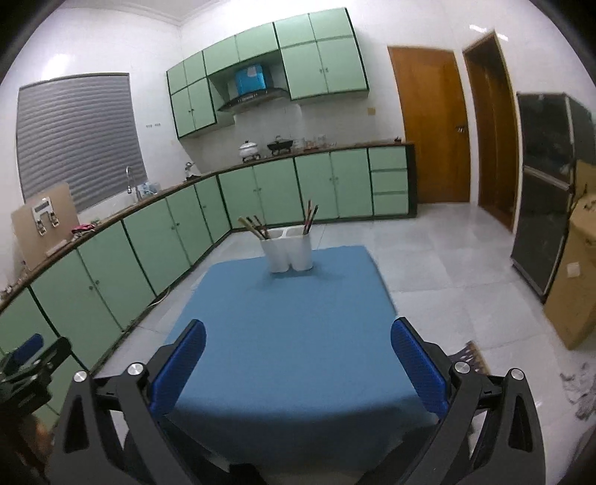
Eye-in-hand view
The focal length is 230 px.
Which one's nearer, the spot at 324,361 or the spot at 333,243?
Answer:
the spot at 324,361
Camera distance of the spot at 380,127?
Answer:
2.24m
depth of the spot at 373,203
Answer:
2.20m
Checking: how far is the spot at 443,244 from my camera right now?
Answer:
1.61m
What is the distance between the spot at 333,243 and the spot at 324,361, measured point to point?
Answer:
1.64m
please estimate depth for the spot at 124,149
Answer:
1.66m
